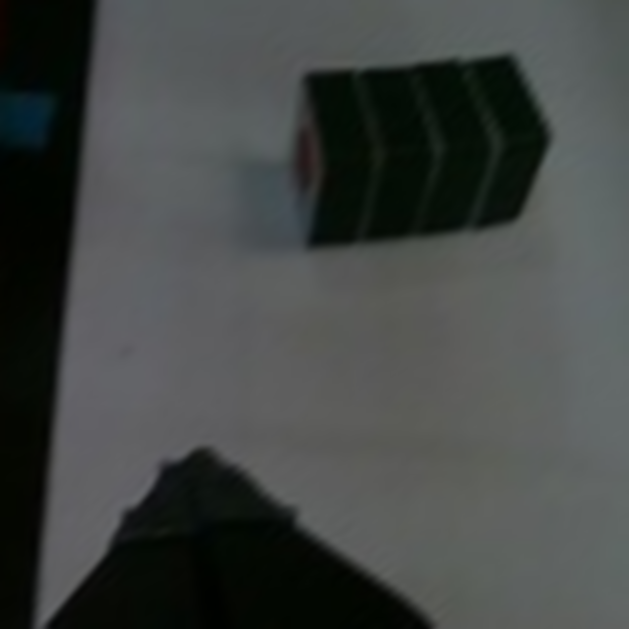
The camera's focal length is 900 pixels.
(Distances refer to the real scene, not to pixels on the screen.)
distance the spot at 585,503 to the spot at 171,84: 231 mm
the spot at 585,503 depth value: 354 mm
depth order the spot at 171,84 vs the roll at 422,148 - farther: The spot at 171,84
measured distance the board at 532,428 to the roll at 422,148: 93 mm
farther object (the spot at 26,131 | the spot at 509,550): The spot at 26,131
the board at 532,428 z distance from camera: 366 mm
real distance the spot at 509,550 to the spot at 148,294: 159 mm
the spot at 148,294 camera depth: 369 mm
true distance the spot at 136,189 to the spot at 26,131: 57 mm
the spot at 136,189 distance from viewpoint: 396 mm
